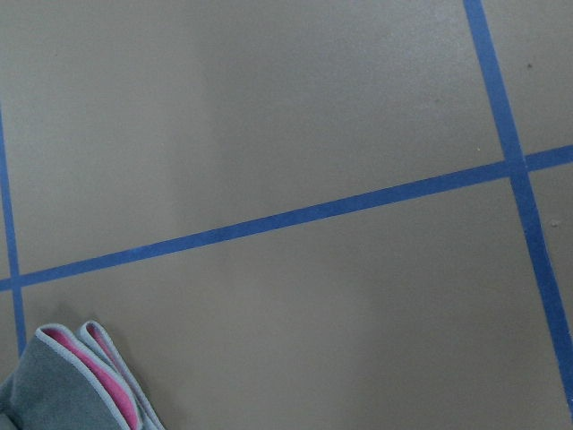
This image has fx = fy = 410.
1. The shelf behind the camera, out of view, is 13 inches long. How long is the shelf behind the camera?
The shelf behind the camera is 13 inches long.
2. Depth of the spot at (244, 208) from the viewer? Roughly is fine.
It's 0.30m away.
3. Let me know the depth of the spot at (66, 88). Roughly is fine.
Somewhere near 0.35m.
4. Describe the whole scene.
A plain greyish-tan surface is marked with blue lines that cross each other like a grid. In the bottom left corner there is a folded grey cloth with a bright pink layer showing along its edge. The rest of the surface is empty.
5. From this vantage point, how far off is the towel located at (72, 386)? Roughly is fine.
0.30m or so.
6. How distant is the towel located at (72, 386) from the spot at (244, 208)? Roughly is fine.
0.18m
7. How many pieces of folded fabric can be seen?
Just one.
